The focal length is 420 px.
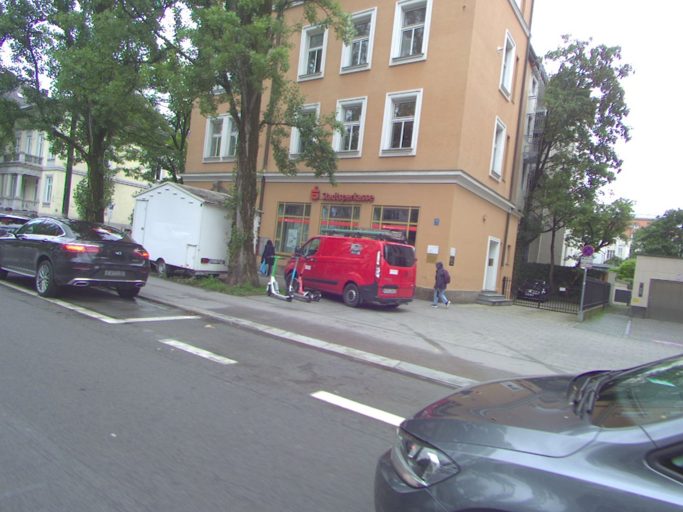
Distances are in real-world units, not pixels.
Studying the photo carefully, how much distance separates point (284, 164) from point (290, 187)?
6.94m

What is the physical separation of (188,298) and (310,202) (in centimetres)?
1044

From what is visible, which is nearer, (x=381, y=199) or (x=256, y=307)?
(x=256, y=307)

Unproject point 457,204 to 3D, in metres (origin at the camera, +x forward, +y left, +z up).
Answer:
(16.05, -4.48, 1.93)

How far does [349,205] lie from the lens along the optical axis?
18842 millimetres

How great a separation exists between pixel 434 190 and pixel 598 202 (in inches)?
957

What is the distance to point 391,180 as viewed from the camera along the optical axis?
57.4 ft

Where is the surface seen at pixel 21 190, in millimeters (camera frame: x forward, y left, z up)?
(38298, 27383, 5400)

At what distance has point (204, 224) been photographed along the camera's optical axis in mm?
13655

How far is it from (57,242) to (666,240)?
3379 inches

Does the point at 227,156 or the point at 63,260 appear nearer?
the point at 63,260

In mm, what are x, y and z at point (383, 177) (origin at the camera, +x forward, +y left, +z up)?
(17729, -1813, 3185)

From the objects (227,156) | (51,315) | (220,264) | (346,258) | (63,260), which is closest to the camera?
(51,315)

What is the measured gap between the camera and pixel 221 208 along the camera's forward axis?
14.1m

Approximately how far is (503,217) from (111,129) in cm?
1871

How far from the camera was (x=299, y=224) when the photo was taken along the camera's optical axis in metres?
21.6

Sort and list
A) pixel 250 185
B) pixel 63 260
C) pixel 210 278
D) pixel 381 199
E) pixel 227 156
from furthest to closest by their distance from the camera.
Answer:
pixel 227 156, pixel 381 199, pixel 210 278, pixel 250 185, pixel 63 260

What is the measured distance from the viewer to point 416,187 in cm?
1683

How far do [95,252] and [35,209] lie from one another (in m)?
37.2

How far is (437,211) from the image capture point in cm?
1620

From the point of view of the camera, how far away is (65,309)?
8033mm

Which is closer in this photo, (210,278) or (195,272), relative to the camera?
(195,272)

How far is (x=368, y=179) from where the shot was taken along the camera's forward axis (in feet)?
59.8
